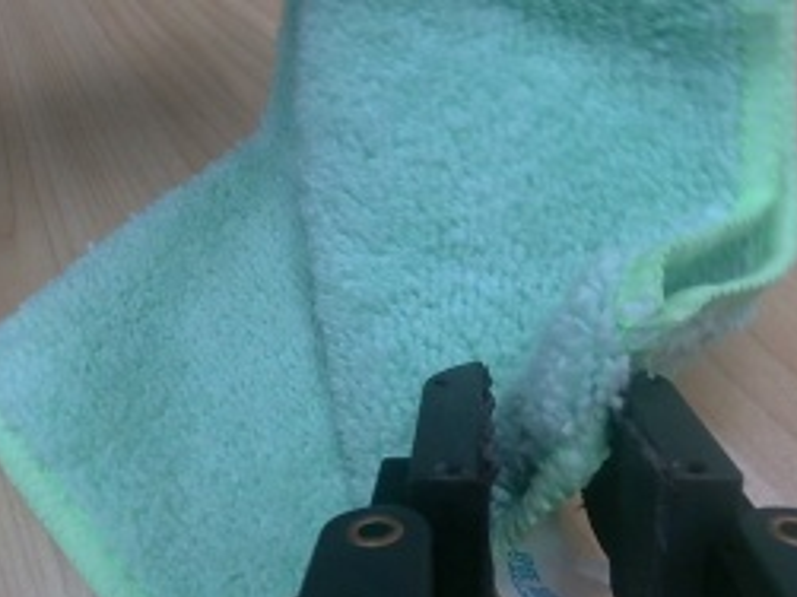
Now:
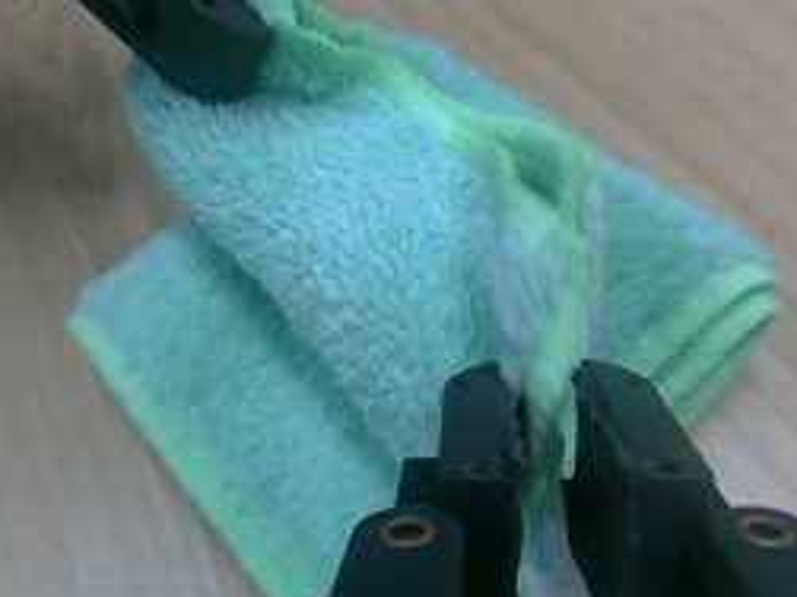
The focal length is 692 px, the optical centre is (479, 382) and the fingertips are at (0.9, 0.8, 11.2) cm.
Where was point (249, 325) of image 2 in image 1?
[141, 377]
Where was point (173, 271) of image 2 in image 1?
[61, 324]
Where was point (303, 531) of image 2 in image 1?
[189, 595]
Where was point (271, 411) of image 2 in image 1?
[161, 468]
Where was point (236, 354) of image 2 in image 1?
[125, 409]
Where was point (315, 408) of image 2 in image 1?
[208, 462]
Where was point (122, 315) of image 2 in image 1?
[3, 374]
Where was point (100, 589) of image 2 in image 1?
out of view
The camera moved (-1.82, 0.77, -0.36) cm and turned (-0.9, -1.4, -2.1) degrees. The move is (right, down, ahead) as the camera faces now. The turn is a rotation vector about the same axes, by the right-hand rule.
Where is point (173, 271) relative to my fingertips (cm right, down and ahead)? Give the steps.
Match in image 1: (61, 324)
Lens distortion: small
Corrected for the turn = (61, 324) rotated by (0.9, 1.4, 2.1) degrees = (86, 299)
Shift in x = 86 - 173 = -87 px
Pixels from centre = 86 - 479 = -393 px
Depth = (focal length × move right - pixels from centre × move ahead) / shift = (692 × (-1.82) - (-393) × (-0.36)) / (-87) = (-1259.44 - 141.48) / (-87) = -1400.92 / (-87) = 16.1 cm
Right of the camera = (x - centre x) × depth / focal length = (173 - 479) × 16.1 / 692 = -7.1 cm
Down from the camera = (y - centre y) × depth / focal length = (271 - 382) × 16.1 / 692 = -2.6 cm
From the fingertips = (right, down, depth) - fingertips = (-7.1, -2.6, 16.1) - (0.9, 0.8, 11.2) = (-8.0, -3.4, 4.9) cm
Would closing now pinch that exact spot? no
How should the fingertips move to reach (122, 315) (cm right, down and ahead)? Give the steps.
Match in image 1: (3, 374)
Lens distortion: small
Corrected for the turn = (3, 374) rotated by (0.9, 1.4, 2.1) degrees = (28, 346)
Shift in x = 28 - 122 = -94 px
Pixels from centre = 28 - 479 = -451 px
Depth = (focal length × move right - pixels from centre × move ahead) / shift = (692 × (-1.82) - (-451) × (-0.36)) / (-94) = (-1259.44 - 162.36) / (-94) = -1421.8 / (-94) = 15.1 cm
Right of the camera = (x - centre x) × depth / focal length = (122 - 479) × 15.1 / 692 = -7.8 cm
Down from the camera = (y - centre y) × depth / focal length = (315 - 382) × 15.1 / 692 = -1.5 cm
From the fingertips = (right, down, depth) - fingertips = (-7.8, -1.5, 15.1) - (0.9, 0.8, 11.2) = (-8.7, -2.3, 3.9) cm
Would closing now pinch that exact spot? no
